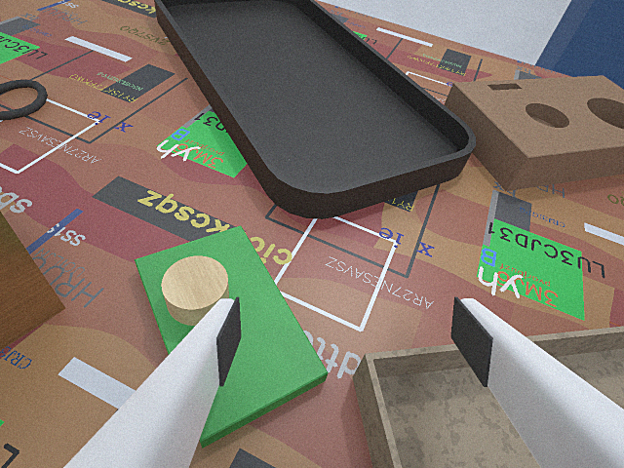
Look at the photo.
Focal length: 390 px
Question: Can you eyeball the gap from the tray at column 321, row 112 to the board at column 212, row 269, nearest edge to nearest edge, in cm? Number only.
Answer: 3.0

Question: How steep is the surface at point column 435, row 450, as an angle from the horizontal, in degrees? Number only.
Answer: 0

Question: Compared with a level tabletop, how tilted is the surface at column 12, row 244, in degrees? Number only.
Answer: 90

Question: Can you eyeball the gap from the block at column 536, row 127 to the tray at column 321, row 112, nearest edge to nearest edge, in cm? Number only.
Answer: 1.0

